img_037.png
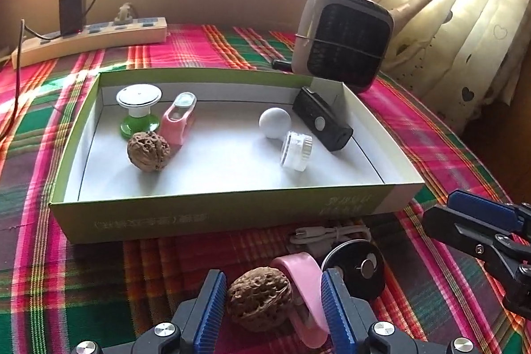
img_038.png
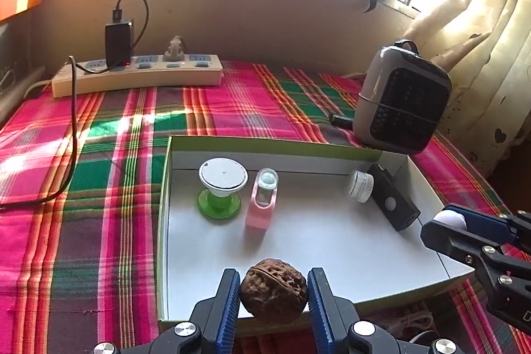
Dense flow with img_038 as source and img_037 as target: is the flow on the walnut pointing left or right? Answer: Left
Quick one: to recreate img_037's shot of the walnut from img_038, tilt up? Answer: No
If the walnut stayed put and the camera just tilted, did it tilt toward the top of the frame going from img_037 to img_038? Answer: Yes
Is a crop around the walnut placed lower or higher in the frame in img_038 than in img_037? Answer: Lower
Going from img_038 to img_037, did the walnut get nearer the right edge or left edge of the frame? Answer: Left edge
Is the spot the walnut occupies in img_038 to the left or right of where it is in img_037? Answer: Right
